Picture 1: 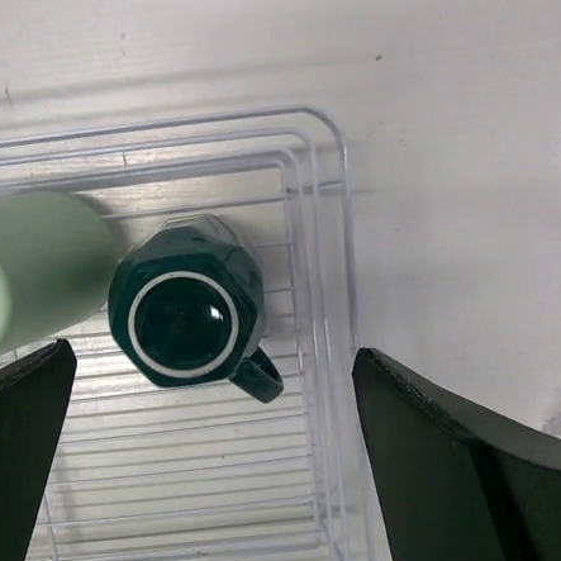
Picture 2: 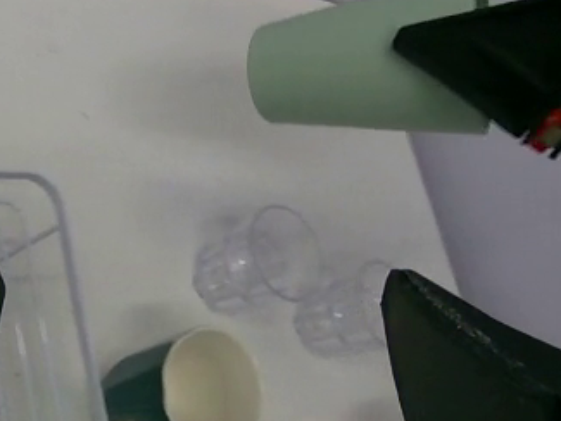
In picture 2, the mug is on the left.
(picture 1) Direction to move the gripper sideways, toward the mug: left.
